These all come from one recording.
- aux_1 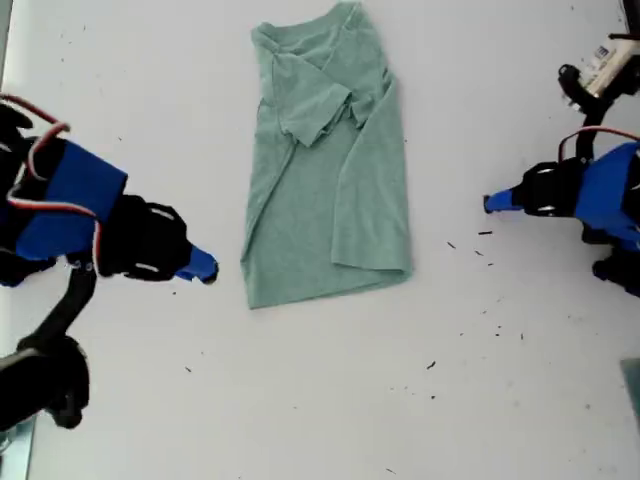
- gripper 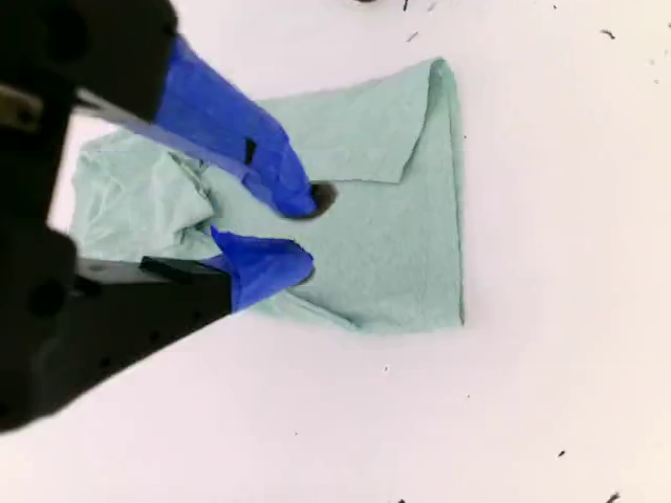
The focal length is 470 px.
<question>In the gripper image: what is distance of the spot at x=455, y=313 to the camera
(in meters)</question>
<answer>Maybe 0.258 m.</answer>
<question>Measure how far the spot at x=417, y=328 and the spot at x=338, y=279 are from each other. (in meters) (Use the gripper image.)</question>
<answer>About 0.058 m.</answer>
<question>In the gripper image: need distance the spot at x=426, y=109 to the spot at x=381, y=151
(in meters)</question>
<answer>It's about 0.035 m.</answer>
